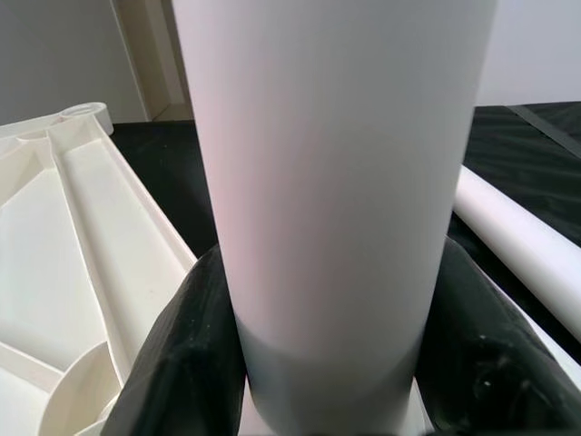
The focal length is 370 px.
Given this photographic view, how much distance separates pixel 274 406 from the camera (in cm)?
6.7

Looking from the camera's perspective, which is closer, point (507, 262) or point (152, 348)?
point (152, 348)

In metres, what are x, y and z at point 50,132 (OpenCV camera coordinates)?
(-0.280, -0.095, 0.422)

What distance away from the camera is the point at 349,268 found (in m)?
0.05

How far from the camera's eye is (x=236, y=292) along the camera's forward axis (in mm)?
61

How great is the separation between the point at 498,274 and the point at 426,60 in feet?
0.81

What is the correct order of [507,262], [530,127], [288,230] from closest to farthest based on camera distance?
[288,230], [507,262], [530,127]

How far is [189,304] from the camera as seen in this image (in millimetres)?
62

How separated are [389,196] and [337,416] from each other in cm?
4.0

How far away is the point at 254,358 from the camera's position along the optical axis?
64 millimetres

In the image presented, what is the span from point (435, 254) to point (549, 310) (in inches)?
8.66

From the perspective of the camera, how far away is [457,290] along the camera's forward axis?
0.06 metres

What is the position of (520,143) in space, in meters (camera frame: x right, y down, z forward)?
(0.284, -0.086, 0.452)

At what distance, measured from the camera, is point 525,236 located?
0.25 m

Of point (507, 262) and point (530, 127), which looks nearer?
point (507, 262)

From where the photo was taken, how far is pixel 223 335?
6.0 cm

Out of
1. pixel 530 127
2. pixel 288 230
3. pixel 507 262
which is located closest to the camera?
pixel 288 230

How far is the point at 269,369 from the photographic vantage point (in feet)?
0.21

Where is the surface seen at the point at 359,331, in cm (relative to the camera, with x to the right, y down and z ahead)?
(1.0, 1.8, 5.6)

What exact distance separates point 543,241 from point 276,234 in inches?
10.19

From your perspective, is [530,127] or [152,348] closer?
[152,348]

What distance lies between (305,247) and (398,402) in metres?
0.04
